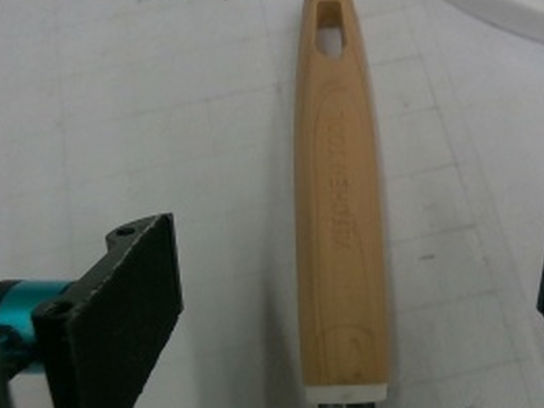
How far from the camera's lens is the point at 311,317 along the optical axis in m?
0.104

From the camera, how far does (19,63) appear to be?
16.0 centimetres

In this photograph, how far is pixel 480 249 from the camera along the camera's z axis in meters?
0.122

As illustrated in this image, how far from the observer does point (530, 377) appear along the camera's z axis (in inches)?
4.34

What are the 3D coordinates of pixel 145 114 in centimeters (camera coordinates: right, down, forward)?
(-4.0, -2.8, 14.8)

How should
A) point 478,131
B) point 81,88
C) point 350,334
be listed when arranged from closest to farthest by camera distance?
point 350,334, point 478,131, point 81,88

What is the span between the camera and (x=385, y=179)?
0.431 ft

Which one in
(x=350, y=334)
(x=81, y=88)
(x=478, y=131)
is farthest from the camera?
(x=81, y=88)

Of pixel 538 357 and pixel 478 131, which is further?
pixel 478 131

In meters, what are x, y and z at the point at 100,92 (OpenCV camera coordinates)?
(-0.055, -0.036, 0.152)

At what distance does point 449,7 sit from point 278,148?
0.076 m

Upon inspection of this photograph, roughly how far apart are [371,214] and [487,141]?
0.165 ft

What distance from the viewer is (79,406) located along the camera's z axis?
0.204 feet

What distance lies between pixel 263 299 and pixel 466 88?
90mm

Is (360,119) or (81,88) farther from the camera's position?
(81,88)

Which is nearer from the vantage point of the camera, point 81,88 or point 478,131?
point 478,131

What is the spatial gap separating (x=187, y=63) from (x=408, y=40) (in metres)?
0.073

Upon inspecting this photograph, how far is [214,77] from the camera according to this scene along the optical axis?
149 mm

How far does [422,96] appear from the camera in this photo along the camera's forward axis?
0.138 metres

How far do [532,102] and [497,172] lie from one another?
0.027 metres

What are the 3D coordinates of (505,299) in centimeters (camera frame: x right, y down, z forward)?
(6.4, 2.6, 11.7)

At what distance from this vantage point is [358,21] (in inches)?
5.46

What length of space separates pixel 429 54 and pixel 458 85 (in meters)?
0.014
